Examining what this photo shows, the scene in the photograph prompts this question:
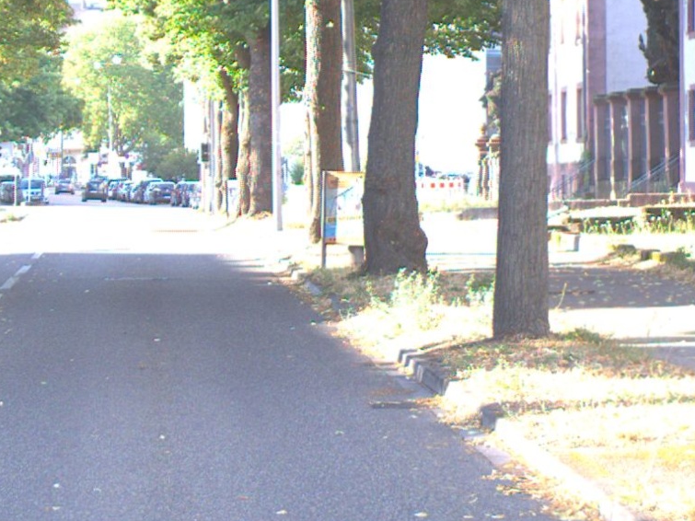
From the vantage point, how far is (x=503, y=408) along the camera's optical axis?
18.5 meters

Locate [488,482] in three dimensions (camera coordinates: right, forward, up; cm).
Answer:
(68, 1539, -107)

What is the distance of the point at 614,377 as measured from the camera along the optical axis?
19.6 meters

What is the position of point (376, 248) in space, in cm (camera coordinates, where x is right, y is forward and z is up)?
(35, 3869, 15)

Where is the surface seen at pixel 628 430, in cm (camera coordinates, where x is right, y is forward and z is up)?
(145, 1637, -87)

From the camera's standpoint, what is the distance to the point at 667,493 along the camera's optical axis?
1317cm

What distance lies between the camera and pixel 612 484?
46.9ft

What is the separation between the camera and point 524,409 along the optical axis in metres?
18.4

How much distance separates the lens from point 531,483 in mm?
15352

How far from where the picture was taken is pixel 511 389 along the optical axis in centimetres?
1935

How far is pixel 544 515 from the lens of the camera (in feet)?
45.7

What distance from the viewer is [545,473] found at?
51.6ft

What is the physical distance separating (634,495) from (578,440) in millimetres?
2162
